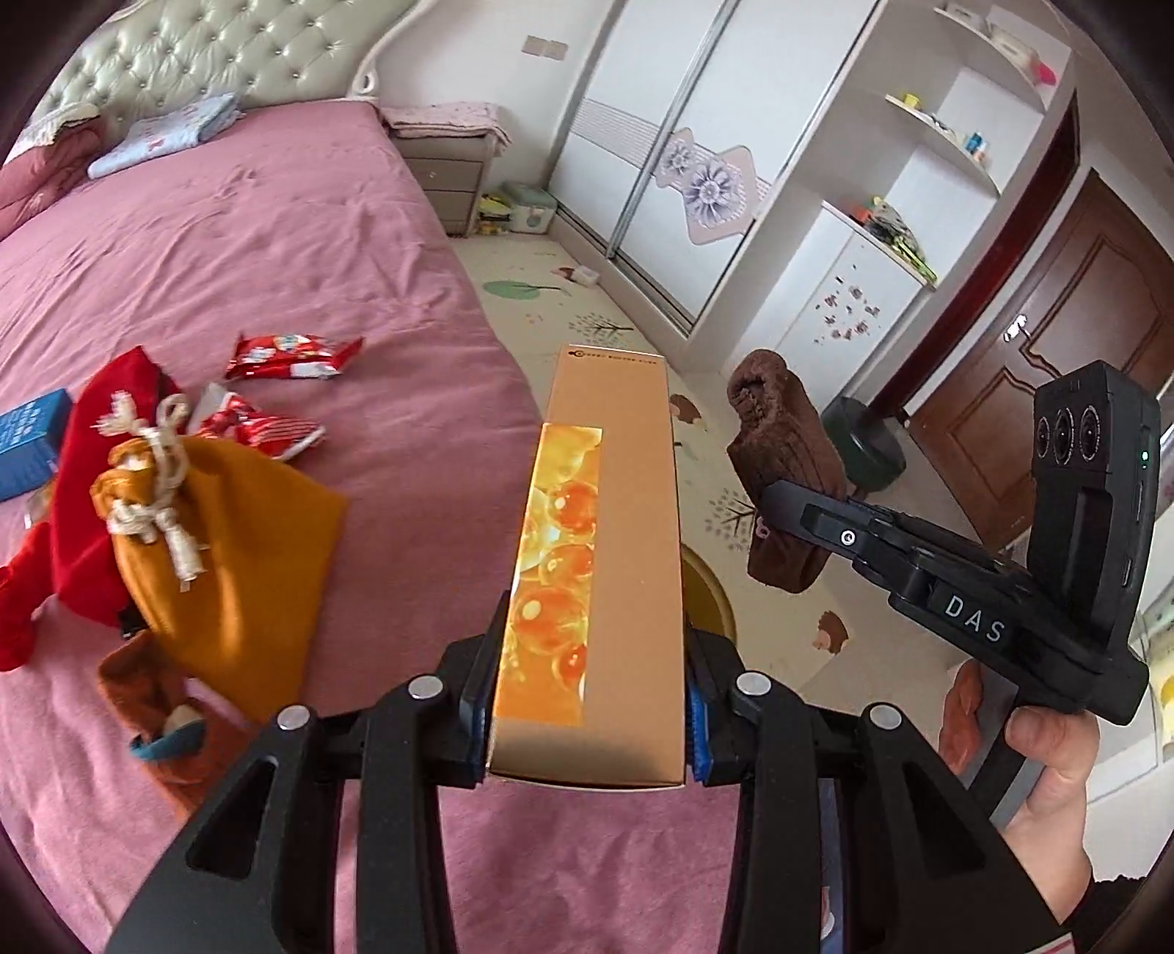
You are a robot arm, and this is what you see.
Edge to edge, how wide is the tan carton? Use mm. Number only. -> 34
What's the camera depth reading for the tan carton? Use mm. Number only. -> 98
